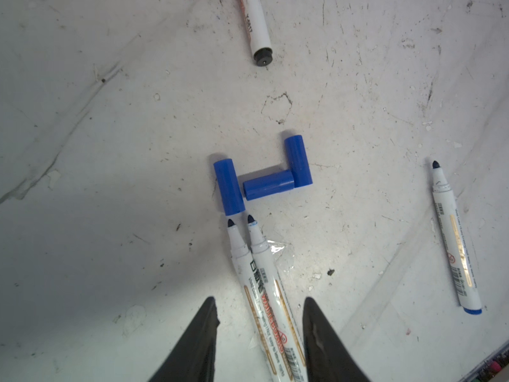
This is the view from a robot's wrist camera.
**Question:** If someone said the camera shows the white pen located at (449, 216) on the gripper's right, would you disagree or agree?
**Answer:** agree

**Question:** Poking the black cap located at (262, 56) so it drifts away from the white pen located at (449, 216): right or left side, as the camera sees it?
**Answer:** right

